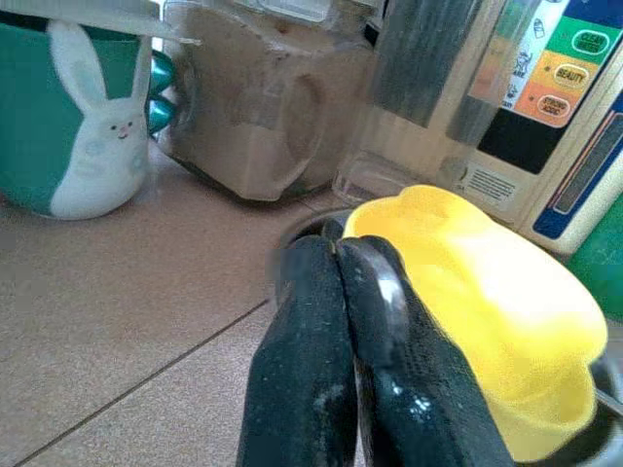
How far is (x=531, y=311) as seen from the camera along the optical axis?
20.2 centimetres

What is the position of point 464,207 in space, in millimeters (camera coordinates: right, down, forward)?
(87, -16, 225)

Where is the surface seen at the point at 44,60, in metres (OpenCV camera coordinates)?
(-0.111, -0.072, 0.158)

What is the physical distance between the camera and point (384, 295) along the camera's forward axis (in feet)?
0.224

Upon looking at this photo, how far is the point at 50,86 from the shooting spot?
6.47 inches

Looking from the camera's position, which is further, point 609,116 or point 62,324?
point 609,116

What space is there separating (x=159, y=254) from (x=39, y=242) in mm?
57

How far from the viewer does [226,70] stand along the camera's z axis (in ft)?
0.718

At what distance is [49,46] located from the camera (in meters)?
0.155

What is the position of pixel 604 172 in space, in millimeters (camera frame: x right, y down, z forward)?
(183, -40, 244)

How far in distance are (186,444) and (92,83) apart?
155 mm

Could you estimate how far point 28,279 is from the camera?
0.176 metres

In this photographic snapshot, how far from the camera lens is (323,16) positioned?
0.209m

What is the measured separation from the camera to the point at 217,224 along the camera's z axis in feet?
0.808

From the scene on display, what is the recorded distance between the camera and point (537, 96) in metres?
0.251

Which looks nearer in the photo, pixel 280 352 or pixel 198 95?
pixel 280 352

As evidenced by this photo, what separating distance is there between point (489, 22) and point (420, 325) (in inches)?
9.73

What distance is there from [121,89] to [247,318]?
0.407ft

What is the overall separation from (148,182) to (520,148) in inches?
10.01

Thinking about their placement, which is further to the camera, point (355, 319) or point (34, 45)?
point (34, 45)

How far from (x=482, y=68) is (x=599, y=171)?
0.327 feet

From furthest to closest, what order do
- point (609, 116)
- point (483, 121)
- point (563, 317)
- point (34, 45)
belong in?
point (483, 121), point (609, 116), point (563, 317), point (34, 45)

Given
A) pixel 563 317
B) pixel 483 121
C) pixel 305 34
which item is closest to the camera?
pixel 563 317
